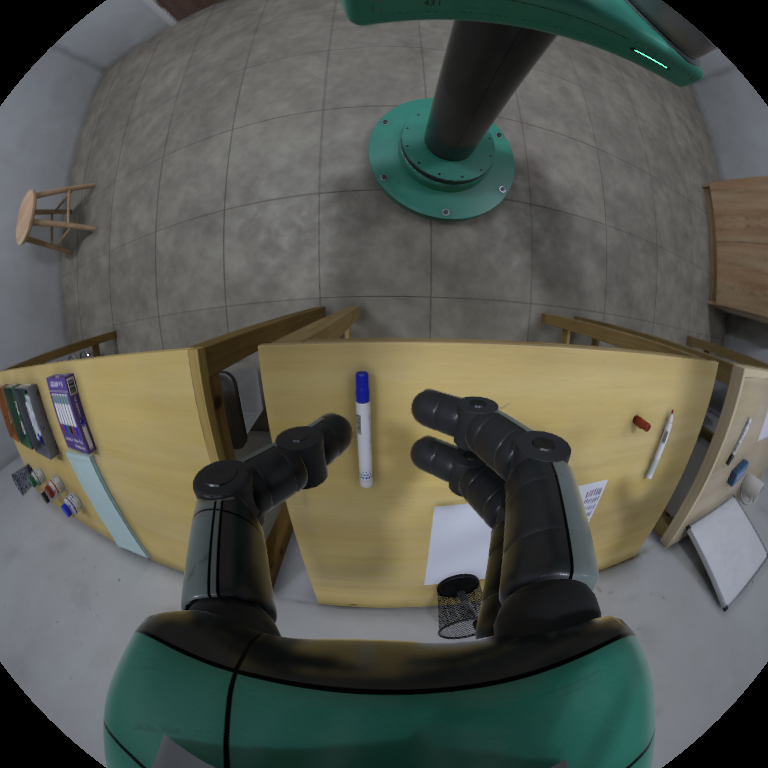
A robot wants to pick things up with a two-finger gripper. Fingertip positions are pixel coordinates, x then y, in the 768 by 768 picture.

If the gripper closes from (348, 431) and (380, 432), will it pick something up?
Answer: Yes

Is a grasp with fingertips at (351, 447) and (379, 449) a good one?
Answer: Yes

